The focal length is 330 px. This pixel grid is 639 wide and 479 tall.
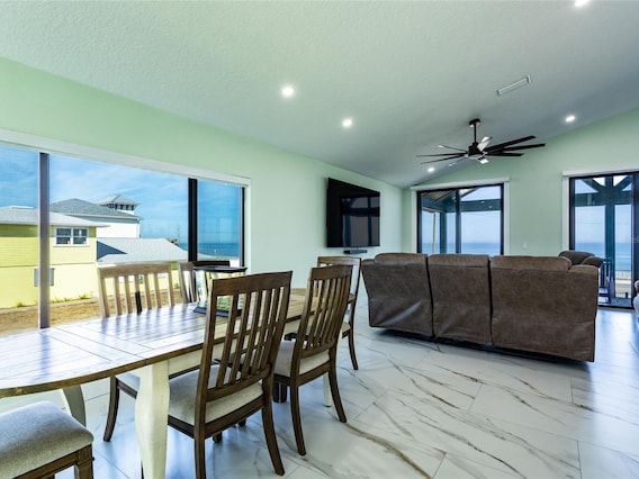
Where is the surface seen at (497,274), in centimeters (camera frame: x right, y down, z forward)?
(168, 34, 322)

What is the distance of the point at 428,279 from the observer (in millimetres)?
3570

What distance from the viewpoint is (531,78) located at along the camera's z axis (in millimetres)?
4104

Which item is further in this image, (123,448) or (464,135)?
(464,135)

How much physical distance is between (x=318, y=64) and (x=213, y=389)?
2779mm

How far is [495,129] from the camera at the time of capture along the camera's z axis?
578 centimetres

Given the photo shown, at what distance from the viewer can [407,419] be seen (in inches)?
88.8

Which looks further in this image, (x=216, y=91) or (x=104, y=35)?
(x=216, y=91)

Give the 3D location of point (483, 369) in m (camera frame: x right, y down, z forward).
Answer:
(1.50, 1.20, 3.13)

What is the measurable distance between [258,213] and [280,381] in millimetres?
2677

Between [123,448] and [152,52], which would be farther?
[152,52]

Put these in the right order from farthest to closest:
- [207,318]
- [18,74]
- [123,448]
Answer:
[18,74], [123,448], [207,318]

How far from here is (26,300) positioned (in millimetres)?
2511

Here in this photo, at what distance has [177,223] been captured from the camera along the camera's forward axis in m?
3.58

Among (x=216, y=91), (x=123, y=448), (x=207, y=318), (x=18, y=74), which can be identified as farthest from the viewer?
(x=216, y=91)

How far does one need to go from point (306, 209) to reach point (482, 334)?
292 centimetres

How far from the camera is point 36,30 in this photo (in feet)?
6.74

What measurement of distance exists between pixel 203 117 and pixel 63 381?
301 cm

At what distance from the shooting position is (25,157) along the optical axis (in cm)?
245

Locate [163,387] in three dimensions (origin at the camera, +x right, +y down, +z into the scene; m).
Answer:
(-0.66, 0.62, 1.37)

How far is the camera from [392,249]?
810 centimetres

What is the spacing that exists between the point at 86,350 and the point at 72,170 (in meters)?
2.02

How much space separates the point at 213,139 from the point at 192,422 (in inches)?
120
